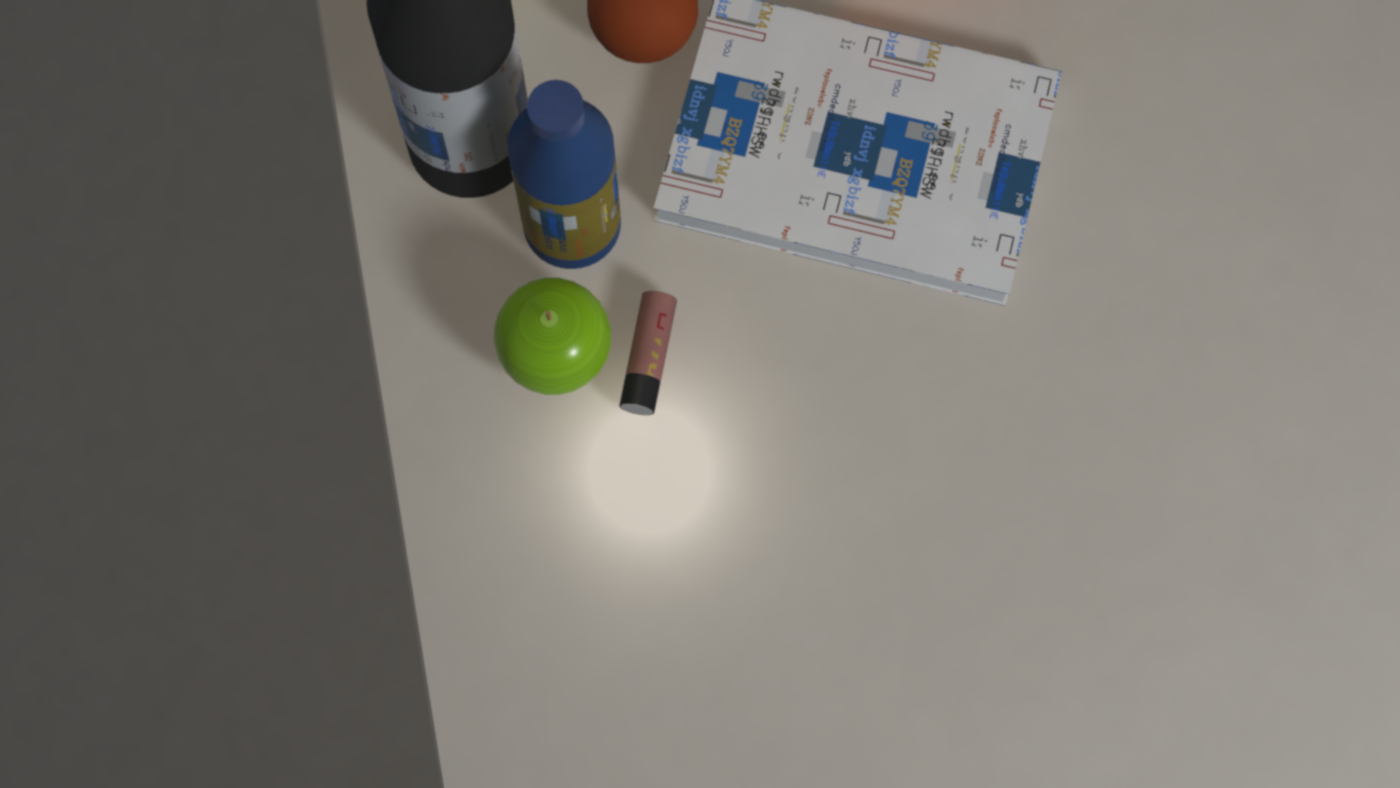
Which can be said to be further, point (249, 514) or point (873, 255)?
point (249, 514)

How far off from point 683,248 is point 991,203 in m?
0.183

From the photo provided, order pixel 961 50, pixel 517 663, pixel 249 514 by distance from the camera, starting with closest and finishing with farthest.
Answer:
1. pixel 517 663
2. pixel 961 50
3. pixel 249 514

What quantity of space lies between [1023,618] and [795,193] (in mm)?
281

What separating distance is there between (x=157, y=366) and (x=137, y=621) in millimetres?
244

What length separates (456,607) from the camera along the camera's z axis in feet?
4.510

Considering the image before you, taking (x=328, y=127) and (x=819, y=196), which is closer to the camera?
(x=819, y=196)

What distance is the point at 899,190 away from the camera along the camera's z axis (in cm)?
142.8

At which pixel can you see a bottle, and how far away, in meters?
(565, 177), 1.314 meters

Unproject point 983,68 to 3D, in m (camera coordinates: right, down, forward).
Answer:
(0.169, -0.194, 1.451)

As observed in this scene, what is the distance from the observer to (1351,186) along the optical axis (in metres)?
1.450

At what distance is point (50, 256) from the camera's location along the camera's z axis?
91.22 inches

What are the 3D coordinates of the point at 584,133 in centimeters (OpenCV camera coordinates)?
(-6.2, -14.0, 130.2)

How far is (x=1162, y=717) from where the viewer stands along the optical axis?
1.356 meters

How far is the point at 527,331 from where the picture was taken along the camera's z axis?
136.0 cm

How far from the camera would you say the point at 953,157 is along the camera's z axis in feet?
4.704

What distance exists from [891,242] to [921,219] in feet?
0.075

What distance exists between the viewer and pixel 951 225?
4.662ft
